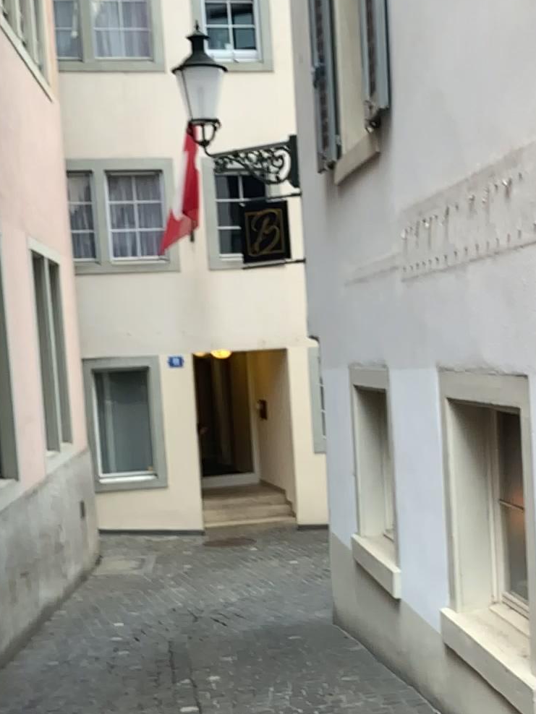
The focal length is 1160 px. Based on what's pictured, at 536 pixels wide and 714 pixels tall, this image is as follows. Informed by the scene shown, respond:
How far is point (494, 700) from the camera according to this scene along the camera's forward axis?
4.61m

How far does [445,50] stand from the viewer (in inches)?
186

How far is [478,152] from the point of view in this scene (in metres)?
4.46

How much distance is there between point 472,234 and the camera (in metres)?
4.65
